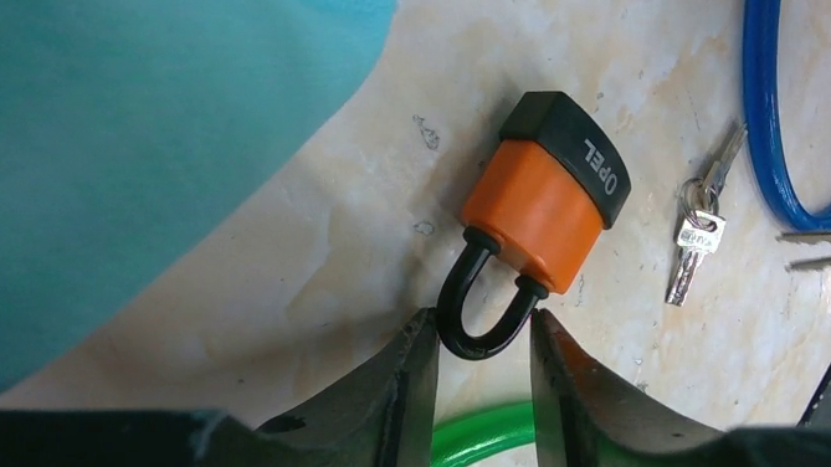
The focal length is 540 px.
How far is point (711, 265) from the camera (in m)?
0.241
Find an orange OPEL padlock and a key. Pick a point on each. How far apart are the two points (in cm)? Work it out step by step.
Orange OPEL padlock: at (552, 190), depth ≈ 14.3 cm
Key: at (698, 240), depth ≈ 22.1 cm
Gap across the image ≈ 7.1 cm
Depth gap = 22.1 - 14.3 = 7.8 cm
Straight-line distance = sqrt(gap across the image^2 + depth gap^2) = sqrt(7.1^2 + 7.8^2) = 10.5 cm
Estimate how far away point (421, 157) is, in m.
0.144
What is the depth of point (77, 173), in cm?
10.0
